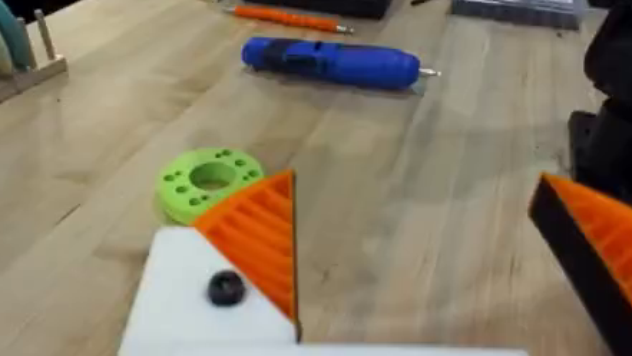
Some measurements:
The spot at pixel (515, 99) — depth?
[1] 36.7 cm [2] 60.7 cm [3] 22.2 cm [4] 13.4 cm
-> 2
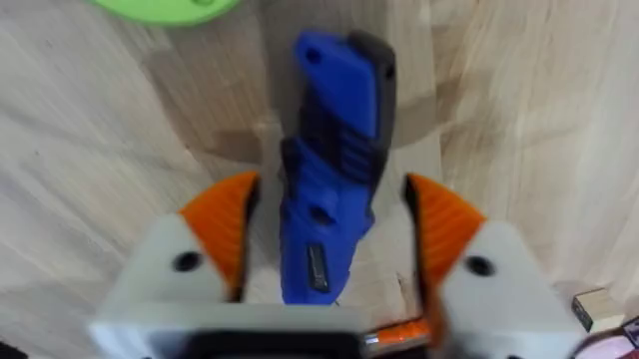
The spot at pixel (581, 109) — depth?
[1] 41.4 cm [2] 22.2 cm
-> 2
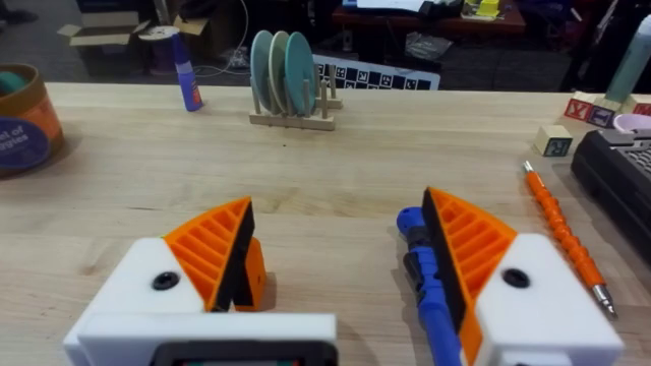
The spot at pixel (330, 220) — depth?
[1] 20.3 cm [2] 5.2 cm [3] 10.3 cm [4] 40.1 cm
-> 4
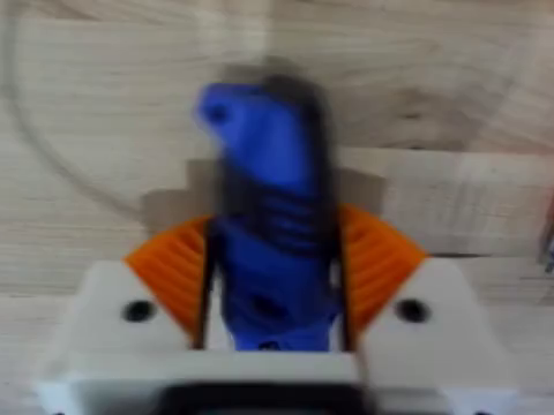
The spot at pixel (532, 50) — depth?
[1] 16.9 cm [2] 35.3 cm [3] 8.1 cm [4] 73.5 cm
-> 1
